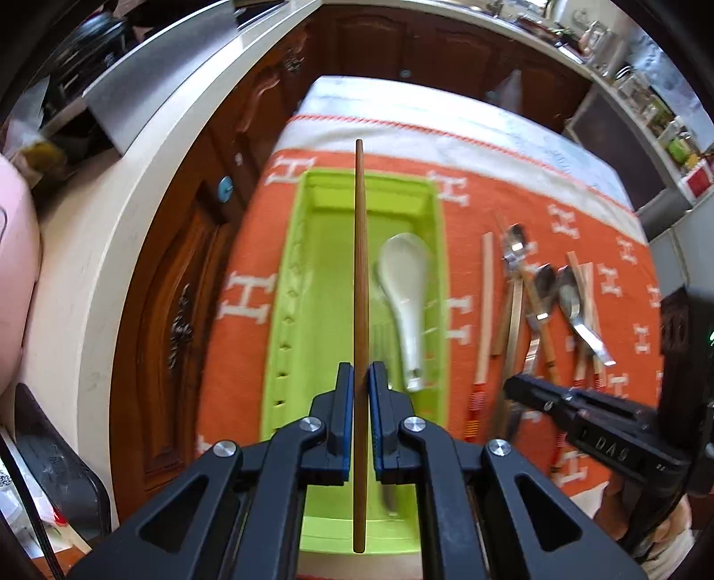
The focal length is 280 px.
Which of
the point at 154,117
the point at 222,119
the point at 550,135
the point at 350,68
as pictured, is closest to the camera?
the point at 154,117

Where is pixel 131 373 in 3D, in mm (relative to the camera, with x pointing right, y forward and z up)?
(-211, 188, -66)

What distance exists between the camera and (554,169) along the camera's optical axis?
1.027 feet

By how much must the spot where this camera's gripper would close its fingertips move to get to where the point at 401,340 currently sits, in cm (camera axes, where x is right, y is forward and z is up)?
(3.7, 8.3, 0.5)

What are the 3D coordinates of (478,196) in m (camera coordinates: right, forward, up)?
(0.142, 0.277, 0.124)

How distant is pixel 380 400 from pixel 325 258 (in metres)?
0.17

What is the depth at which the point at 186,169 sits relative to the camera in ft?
0.79

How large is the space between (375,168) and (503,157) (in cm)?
19.4

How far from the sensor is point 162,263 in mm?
238

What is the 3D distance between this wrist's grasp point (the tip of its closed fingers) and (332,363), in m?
0.09

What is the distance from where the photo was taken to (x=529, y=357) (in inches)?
8.66

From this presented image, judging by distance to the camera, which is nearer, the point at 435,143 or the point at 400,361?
the point at 400,361

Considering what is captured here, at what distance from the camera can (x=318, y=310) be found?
226mm

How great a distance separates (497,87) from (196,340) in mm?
1261

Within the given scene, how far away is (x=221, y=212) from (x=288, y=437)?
0.38 m

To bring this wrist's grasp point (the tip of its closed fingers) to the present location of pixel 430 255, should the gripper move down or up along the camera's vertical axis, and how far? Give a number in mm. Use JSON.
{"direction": "up", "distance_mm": 74}

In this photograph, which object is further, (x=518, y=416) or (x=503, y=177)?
(x=503, y=177)

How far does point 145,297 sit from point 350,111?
13.60 inches

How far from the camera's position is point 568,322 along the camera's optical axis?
23.6 cm

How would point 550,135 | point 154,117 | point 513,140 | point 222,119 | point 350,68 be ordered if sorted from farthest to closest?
point 350,68, point 550,135, point 513,140, point 222,119, point 154,117

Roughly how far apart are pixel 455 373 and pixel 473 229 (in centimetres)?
14.9

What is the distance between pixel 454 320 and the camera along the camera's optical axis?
231 mm

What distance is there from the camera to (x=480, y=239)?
0.26 meters

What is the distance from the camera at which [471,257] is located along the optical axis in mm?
252

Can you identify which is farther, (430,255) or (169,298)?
(169,298)

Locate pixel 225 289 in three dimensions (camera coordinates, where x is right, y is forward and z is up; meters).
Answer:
(-0.118, 0.229, 0.013)

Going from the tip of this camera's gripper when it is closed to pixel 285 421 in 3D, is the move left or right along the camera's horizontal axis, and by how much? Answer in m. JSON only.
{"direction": "left", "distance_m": 0.053}
